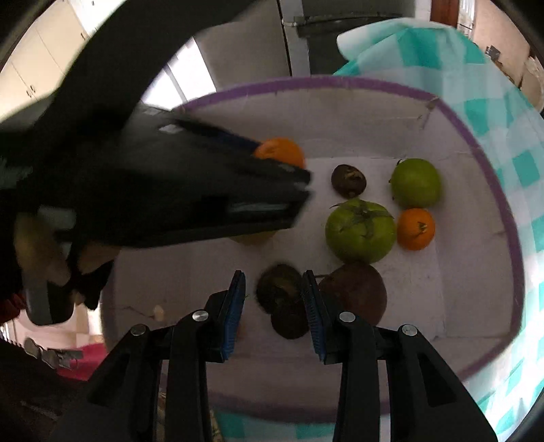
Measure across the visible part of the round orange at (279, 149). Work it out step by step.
True span ~ 3.3 cm
Edge pixels: (260, 145), (304, 155)
Span in the image = sqrt((304 - 260)**2 + (155 - 145)**2) = 45 px
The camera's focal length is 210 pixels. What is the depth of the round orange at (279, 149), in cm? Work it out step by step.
Distance from the camera = focal length * true span / span in the image = 210 * 3.3 / 45 = 15.4 cm
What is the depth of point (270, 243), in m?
0.228
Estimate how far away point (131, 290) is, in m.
0.141
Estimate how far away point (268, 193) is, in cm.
6.3
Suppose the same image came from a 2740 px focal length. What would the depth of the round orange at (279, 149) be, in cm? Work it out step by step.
Distance from the camera = focal length * true span / span in the image = 2740 * 3.3 / 45 = 200.9 cm
